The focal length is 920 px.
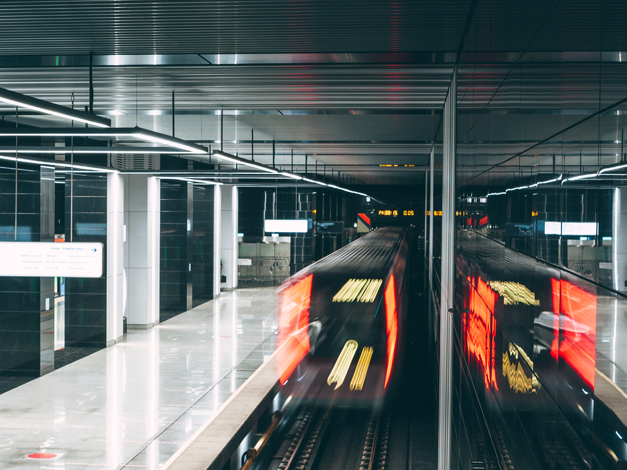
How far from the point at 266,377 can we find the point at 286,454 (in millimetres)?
3337

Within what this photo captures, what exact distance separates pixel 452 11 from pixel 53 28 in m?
3.42

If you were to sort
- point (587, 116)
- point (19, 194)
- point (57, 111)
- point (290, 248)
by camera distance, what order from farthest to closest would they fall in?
point (290, 248) → point (19, 194) → point (57, 111) → point (587, 116)

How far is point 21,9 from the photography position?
7277 millimetres

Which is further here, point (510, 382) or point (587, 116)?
point (510, 382)

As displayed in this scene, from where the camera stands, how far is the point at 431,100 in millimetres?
13112

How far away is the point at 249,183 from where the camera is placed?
3140 centimetres

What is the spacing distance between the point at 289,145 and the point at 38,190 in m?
5.92

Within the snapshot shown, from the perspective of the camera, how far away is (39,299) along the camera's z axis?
779 inches

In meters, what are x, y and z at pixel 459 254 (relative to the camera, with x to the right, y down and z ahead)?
(1.35, 0.19, 8.87)

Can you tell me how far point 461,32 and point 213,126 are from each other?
32.8ft

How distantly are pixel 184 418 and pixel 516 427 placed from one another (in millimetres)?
11332

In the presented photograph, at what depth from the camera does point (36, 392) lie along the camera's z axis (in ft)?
57.0

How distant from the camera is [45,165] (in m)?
20.4

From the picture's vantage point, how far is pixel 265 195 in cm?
4502

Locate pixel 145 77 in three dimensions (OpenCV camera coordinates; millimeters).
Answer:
(-2030, -1893, 11037)

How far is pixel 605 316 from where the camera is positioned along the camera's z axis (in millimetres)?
2723

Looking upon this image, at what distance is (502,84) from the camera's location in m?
6.95

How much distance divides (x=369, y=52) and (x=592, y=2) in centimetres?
284

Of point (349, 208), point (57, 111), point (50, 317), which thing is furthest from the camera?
point (349, 208)

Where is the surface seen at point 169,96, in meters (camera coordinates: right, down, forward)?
(-2.00, -1.92, 12.75)

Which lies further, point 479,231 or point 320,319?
point 320,319

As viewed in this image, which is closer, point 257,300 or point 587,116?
point 587,116
